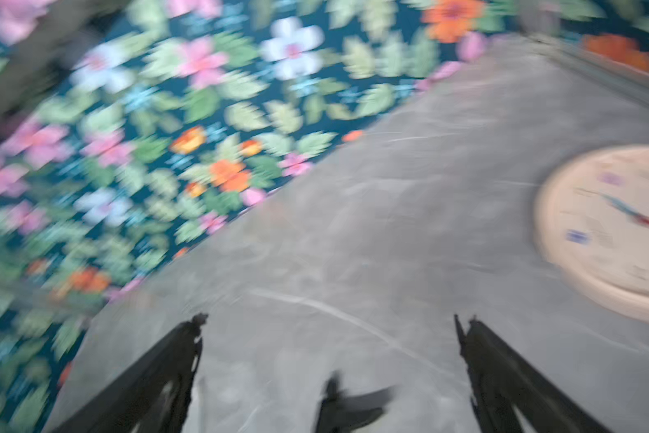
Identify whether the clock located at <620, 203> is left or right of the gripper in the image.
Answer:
right
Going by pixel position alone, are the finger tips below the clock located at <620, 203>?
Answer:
yes
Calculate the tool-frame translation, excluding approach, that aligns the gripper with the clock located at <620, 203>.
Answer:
right: 9.2 inches, down: 1.0 inches
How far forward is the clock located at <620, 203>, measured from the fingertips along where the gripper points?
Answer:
roughly 5.0 inches
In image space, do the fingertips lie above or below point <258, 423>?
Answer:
above
